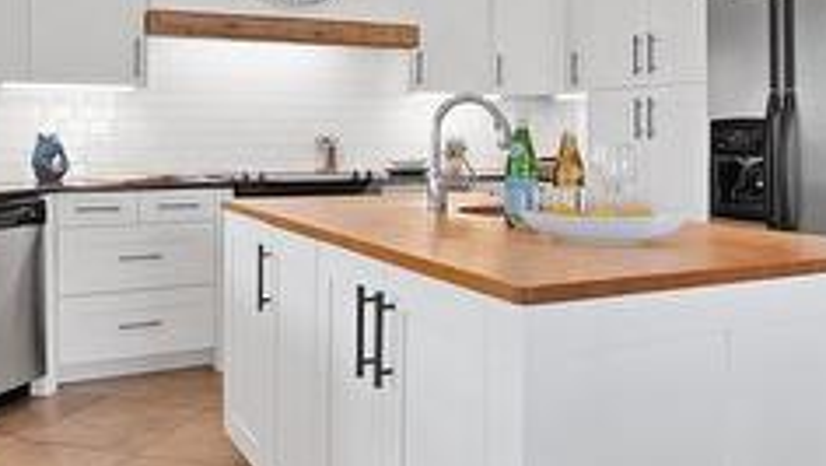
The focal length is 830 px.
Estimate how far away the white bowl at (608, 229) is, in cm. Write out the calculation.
Opposite edges: (519, 222), (681, 226)
Actual size ≈ 33.3 cm
Size in the image = sqrt((681 - 519)^2 + (226 - 222)^2) = 162 px
Distance from the camera = focal length * actual size / size in the image = 830 * 33.3 / 162 = 170.6 cm
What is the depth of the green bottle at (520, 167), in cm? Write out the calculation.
Opposite edges: (521, 124), (521, 221)
Actual size ≈ 23.5 cm
Size in the image = 221 - 124 = 97 px
Distance from the camera = focal length * actual size / size in the image = 830 * 23.5 / 97 = 201.1 cm
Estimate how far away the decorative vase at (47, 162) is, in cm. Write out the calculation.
Opposite edges: (50, 132), (50, 187)
Actual size ≈ 25.8 cm
Size in the image = 187 - 132 = 55 px
Distance from the camera = focal length * actual size / size in the image = 830 * 25.8 / 55 = 389.3 cm
